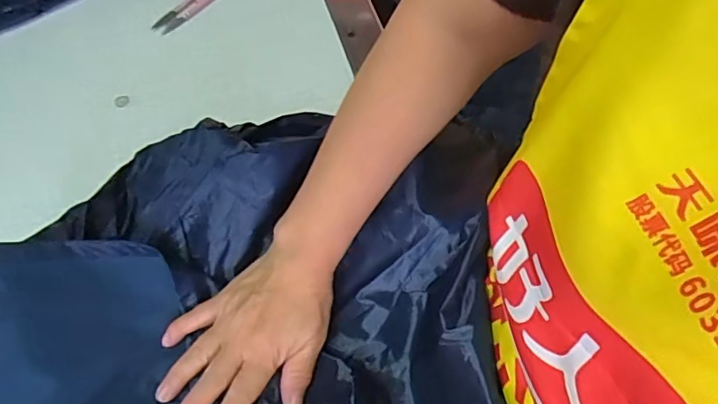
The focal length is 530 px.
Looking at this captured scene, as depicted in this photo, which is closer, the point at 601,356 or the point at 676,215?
the point at 676,215

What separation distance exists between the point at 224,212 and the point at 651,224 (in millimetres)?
318

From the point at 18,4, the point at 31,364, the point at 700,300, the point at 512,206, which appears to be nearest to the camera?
the point at 700,300

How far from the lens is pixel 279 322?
386 mm

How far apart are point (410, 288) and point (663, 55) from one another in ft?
0.878

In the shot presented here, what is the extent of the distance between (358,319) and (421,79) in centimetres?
18.6

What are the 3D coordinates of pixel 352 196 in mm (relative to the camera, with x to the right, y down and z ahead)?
(-5, -4, 381)

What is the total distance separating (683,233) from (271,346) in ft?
0.955

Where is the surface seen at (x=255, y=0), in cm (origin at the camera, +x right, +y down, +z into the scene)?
(-12.5, -24.2, 63.2)

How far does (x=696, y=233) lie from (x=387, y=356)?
0.279 m

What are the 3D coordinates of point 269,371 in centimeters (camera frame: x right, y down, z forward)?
(-6.6, 12.4, 38.3)

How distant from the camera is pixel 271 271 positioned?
0.392 metres

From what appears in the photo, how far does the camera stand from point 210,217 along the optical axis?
41.8cm

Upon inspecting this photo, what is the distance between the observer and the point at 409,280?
16.02 inches

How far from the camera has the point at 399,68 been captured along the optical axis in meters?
0.341

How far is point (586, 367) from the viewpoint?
199 mm

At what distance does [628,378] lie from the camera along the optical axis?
18.3 cm

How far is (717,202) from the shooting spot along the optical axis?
6.15 inches

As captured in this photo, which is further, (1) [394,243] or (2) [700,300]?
(1) [394,243]

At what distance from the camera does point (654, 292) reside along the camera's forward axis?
0.159 metres

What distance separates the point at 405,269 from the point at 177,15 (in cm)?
40.6

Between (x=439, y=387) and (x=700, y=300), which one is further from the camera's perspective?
(x=439, y=387)

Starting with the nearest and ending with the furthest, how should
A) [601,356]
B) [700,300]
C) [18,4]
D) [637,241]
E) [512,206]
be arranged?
[700,300]
[637,241]
[601,356]
[512,206]
[18,4]
